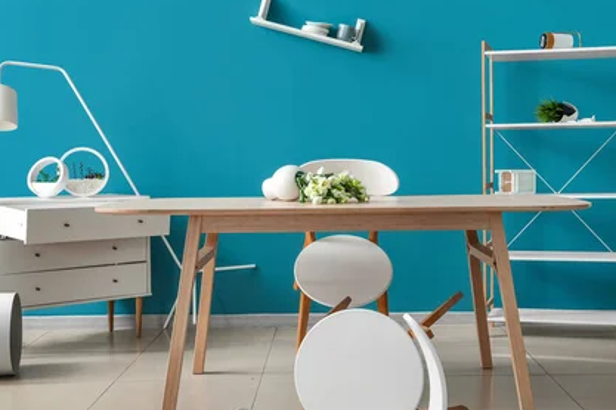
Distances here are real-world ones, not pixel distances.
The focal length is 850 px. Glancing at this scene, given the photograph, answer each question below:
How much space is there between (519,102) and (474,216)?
171 cm

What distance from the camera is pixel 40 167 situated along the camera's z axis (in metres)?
3.80

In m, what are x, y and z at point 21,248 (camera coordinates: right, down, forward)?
(-1.15, 0.17, 3.46)

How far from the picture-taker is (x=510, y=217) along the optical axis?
393 centimetres

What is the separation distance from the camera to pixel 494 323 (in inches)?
154

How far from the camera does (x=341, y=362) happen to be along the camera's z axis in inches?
84.3

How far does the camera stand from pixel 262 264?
13.2ft

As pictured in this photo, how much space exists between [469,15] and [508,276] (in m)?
1.89

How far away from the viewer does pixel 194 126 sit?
4001mm

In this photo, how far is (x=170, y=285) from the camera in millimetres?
4049

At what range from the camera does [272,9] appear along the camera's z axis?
13.0 ft

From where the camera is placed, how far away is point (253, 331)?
3.89 meters

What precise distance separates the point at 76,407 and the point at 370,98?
79.3 inches

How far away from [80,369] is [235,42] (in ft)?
5.49

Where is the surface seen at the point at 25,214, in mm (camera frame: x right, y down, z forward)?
(-1071, 37, 3285)

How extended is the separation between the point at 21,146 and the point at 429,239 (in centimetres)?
195

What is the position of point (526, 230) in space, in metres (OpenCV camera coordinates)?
(1.02, 0.12, 3.92)

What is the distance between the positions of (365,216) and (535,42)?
196 centimetres
